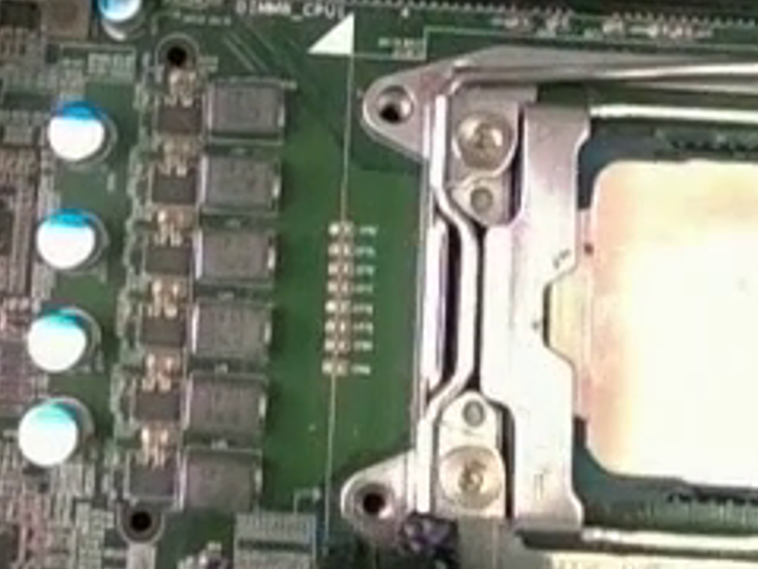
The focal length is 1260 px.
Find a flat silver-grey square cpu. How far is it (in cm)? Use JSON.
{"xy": [721, 314], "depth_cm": 17.2}
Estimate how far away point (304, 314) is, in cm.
18.0
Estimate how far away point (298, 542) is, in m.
0.174
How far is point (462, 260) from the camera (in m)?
0.177
